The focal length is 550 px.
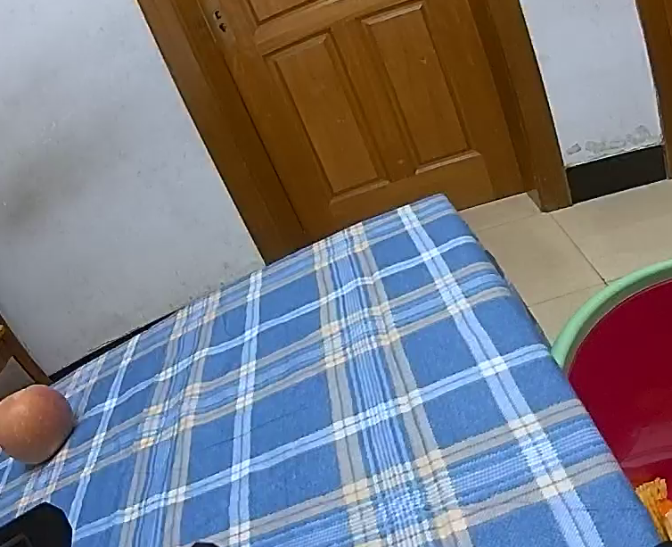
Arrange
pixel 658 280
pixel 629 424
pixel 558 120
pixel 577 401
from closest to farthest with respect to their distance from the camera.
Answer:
1. pixel 577 401
2. pixel 658 280
3. pixel 629 424
4. pixel 558 120

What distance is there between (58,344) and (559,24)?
1990mm

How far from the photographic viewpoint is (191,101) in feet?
5.036

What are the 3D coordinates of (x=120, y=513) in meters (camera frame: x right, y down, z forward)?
(-0.146, 0.145, 0.312)

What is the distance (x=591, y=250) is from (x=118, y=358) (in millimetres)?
1236

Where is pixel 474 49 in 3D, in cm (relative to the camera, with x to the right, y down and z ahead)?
(40.6, -74.0, 163.1)

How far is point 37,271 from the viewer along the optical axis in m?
1.763

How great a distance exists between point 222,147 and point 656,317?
4.785ft

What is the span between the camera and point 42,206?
1659 millimetres

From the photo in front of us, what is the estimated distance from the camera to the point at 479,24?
5.125 ft

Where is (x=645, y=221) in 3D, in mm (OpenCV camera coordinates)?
(858, -184, 1377)

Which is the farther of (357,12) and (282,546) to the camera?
(357,12)

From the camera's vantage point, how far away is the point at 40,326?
73.19 inches

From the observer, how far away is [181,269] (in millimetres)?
1782

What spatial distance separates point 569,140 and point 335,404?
1.492 meters

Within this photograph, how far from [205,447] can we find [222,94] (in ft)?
4.831

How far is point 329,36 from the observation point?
1658 mm

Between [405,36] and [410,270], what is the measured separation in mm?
1459

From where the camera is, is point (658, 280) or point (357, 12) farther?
point (357, 12)

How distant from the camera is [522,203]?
1.763 metres

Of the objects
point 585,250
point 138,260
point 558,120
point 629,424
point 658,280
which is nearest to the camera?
point 658,280

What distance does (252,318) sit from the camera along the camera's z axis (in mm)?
456
